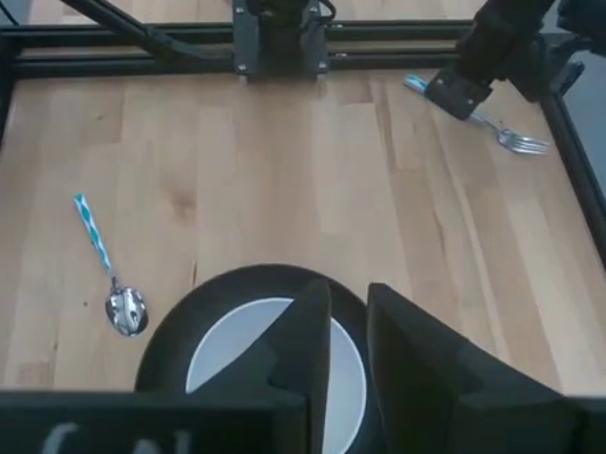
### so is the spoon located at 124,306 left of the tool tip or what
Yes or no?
yes

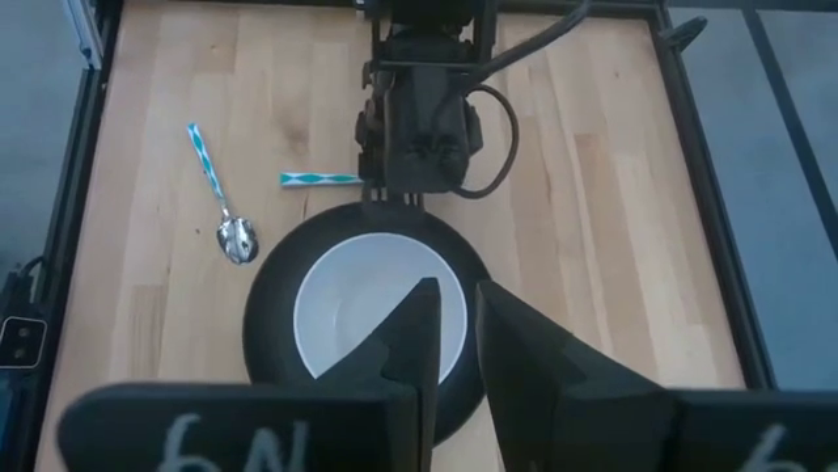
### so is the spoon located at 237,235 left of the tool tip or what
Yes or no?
yes

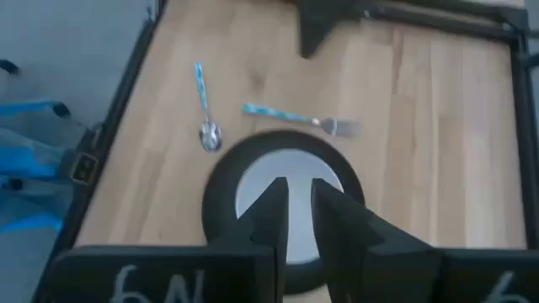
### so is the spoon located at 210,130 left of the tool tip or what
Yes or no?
yes

